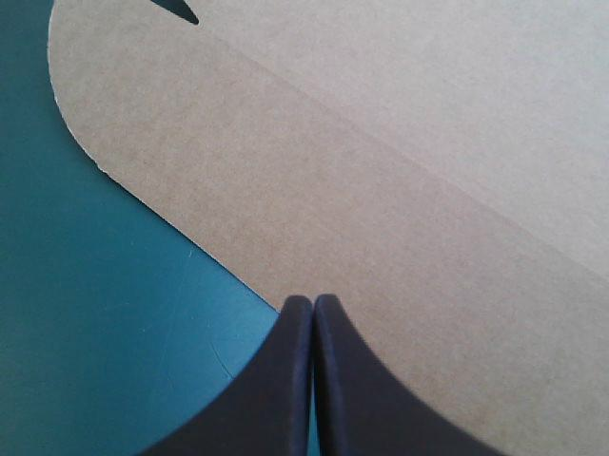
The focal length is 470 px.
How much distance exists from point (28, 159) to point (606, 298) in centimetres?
31.5

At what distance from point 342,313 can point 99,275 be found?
7.01 inches

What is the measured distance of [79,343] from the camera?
0.230 m

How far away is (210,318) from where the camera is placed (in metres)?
0.232

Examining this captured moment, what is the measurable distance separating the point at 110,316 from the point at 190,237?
5.4 cm

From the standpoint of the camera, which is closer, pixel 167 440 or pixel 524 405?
pixel 167 440

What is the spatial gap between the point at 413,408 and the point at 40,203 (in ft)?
0.819

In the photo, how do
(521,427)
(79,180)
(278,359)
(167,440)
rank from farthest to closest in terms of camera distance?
(79,180)
(521,427)
(278,359)
(167,440)

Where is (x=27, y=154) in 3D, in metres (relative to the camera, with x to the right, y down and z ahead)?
(-0.159, -0.030, 0.272)

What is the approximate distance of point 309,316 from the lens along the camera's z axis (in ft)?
0.341

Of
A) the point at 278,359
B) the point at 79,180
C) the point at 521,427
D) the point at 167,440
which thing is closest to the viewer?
the point at 167,440

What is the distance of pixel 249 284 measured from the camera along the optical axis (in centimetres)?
23.7

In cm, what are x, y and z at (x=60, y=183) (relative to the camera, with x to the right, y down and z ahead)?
(-13.6, -1.2, 26.4)

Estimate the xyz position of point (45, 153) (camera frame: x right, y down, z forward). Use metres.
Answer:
(-0.148, -0.030, 0.272)

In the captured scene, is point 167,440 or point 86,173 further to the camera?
point 86,173

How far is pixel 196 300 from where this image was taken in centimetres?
23.6

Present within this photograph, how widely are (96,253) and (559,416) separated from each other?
0.770 feet

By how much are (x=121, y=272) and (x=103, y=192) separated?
0.048 meters

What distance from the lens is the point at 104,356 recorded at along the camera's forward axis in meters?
0.227

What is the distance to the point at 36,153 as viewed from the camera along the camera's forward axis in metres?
0.272

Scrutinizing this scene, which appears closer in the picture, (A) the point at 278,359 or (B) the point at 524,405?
(A) the point at 278,359

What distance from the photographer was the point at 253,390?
7.7 centimetres

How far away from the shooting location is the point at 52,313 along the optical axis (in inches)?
9.29
